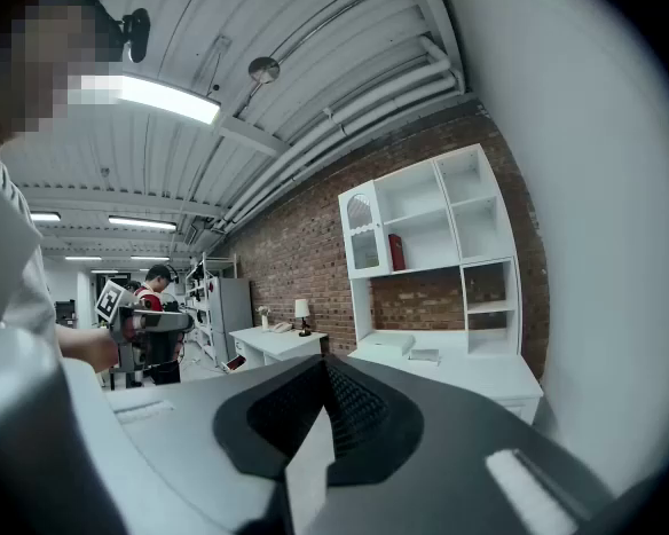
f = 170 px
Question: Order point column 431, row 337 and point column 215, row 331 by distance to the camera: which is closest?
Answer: Point column 431, row 337.

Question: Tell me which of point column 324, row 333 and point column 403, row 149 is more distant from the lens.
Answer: Point column 324, row 333.

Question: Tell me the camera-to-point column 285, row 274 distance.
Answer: 2.17 m.

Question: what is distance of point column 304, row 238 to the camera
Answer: 1.96 m.

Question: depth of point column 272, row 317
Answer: 2.36 m.

